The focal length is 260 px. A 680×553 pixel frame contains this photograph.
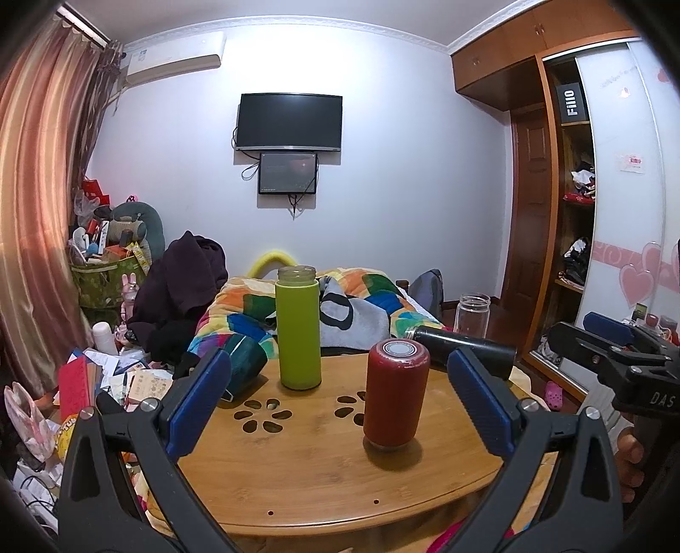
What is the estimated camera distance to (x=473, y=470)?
197mm

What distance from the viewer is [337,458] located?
9.22 inches

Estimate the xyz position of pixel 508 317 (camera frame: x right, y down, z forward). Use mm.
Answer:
(1645, 416, 2167)

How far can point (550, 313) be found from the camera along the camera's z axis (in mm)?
1285

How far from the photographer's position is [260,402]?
32.8cm

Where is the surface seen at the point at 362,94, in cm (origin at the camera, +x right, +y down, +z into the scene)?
(16.5, -137.5, 164.8)

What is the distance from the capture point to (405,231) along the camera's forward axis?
6.619 ft

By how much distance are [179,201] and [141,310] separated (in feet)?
3.528

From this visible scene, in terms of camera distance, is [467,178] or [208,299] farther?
[467,178]

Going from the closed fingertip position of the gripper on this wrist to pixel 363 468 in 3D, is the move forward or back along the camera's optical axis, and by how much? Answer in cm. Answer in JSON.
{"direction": "forward", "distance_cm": 8.8}

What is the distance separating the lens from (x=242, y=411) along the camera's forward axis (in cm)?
30.2

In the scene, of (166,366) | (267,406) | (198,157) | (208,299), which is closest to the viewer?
(267,406)

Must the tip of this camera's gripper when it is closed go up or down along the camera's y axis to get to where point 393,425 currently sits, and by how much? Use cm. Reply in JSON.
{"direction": "down", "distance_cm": 11.4}

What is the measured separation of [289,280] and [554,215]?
1.547m

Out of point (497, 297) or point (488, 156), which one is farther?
point (497, 297)

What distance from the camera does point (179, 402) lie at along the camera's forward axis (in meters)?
0.067

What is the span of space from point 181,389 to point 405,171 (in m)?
2.075

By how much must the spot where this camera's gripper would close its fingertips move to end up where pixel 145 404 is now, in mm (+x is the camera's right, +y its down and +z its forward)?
(-64, 8, -70)

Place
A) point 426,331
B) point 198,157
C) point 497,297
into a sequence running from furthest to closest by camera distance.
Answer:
point 497,297
point 198,157
point 426,331

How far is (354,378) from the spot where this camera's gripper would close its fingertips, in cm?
30.3

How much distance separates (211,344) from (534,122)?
283.8 centimetres

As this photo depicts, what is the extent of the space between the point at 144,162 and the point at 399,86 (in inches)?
81.92

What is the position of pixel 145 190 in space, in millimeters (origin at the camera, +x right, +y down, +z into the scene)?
(-1456, -630, 1481)

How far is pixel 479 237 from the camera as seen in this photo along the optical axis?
2.194 metres

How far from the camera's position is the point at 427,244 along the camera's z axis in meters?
2.090

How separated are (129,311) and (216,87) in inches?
64.35

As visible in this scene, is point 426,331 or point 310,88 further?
point 310,88
